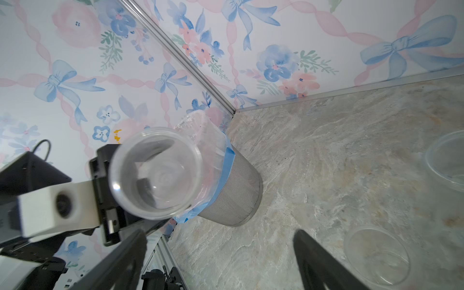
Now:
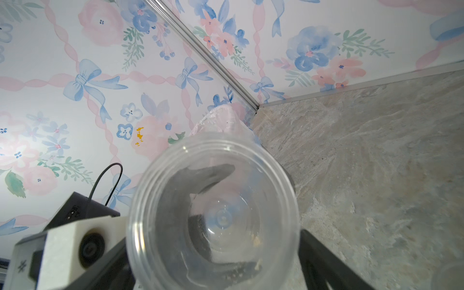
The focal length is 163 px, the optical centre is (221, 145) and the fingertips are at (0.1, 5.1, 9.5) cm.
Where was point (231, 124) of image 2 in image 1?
[204, 128]
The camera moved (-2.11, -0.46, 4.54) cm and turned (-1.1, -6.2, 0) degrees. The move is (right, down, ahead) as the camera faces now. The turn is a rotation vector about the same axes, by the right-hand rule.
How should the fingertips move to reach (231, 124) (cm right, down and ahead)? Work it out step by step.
Match in image 1: (204, 128)
Lens distortion: small
With the camera's turn undone = (204, 128) rotated by (1.1, 6.2, 0) degrees = (222, 125)
Disparity in x = 222 − 231 = -9 px, too small to triangulate
Depth ≈ 32.7 cm
Right of the camera ≈ 1.9 cm
Down from the camera ≈ -3.9 cm
From the fingertips = (right, down, depth) − fingertips = (1.9, -3.9, 32.7) − (0.1, 5.1, 9.5) = (1.8, -9.0, 23.2) cm
Between the fingers? no
